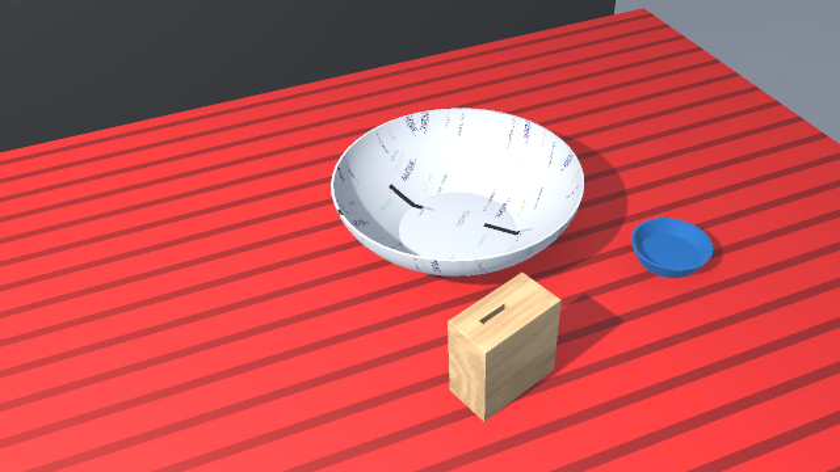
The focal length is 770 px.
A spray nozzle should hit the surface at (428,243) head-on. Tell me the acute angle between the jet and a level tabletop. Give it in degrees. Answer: About 90°
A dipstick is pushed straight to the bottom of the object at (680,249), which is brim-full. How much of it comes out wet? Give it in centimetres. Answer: About 1.1 centimetres
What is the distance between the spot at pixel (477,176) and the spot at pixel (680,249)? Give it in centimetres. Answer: About 17.7 centimetres
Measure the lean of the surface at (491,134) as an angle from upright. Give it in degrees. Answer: About 33°
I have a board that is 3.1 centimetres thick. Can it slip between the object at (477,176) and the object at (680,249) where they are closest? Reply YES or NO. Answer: YES
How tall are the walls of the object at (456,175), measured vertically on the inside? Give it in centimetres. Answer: About 5.3 centimetres
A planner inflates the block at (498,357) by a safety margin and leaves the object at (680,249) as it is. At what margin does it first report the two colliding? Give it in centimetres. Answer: About 11.6 centimetres
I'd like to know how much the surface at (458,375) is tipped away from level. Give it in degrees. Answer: About 90°
